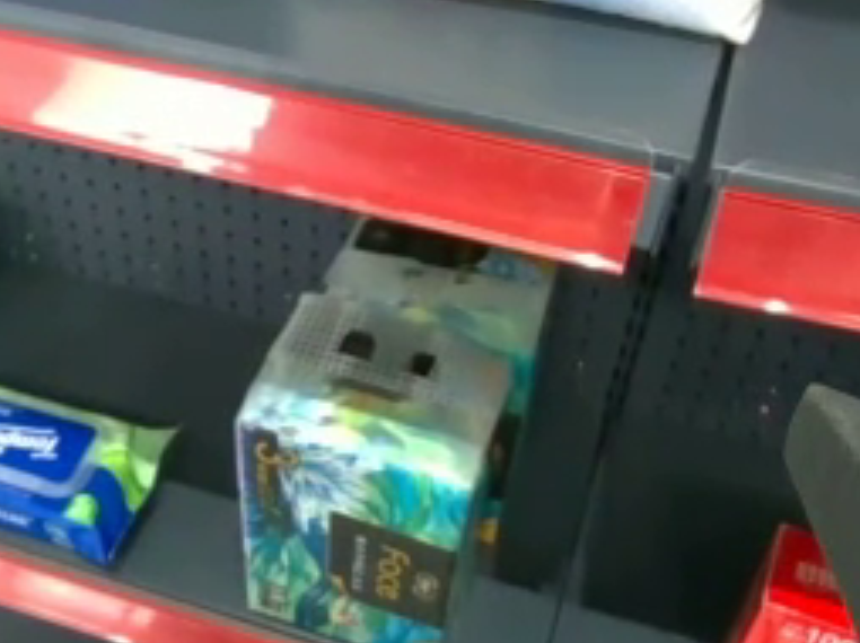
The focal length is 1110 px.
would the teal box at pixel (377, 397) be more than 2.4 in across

Yes

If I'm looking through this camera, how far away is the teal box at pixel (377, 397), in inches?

~23.8 in

